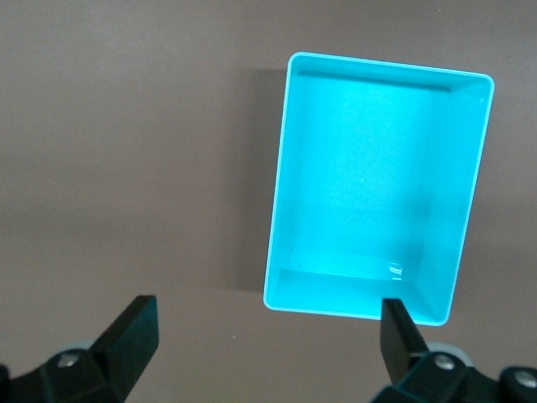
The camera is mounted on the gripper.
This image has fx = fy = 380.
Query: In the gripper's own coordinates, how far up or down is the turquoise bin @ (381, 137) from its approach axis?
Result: It's 5.8 centimeters up in the gripper's frame.
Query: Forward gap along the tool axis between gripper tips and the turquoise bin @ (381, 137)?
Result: Something like 39.6 centimeters.
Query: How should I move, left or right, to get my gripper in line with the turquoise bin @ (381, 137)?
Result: Hmm, right.
